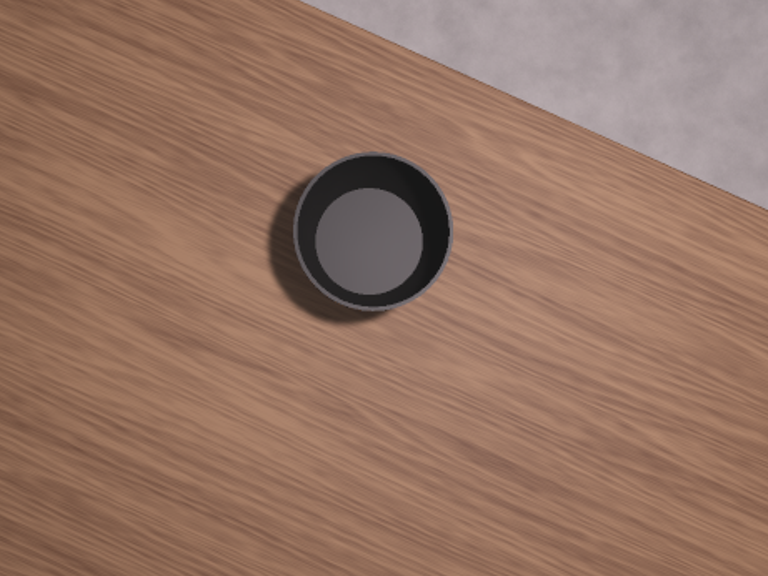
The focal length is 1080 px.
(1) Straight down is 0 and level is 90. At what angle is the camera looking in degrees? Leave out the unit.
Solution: 5
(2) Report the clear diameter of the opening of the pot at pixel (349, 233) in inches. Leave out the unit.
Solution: 4.9
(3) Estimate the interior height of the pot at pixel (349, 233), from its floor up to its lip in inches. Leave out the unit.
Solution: 3.0
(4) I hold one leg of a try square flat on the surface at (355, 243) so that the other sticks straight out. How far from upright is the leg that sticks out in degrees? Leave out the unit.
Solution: 0
